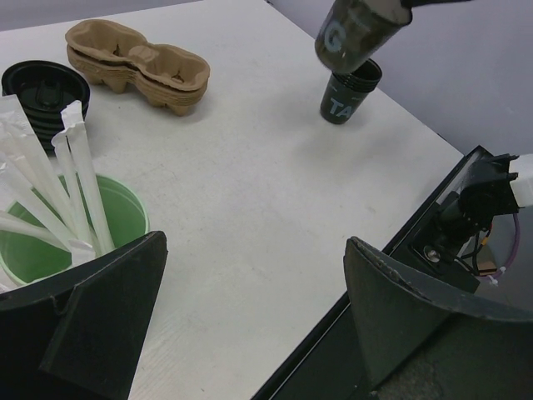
Would the green cup need a longer hook than the lid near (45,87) to pull it in to the camera?
No
In a y-up frame laid over the photo, is the y component of the offset vector from the lid toward the green cup positive or negative?
Negative
Does reaching the lid with the camera take a longer move than reaching the green cup?
Yes
Say the green cup is blown rightward. Does it drift toward the edge or the middle of the image?
The middle
To grab the green cup, should the operator jog the gripper to the right or left, as seen in the camera image?
Left
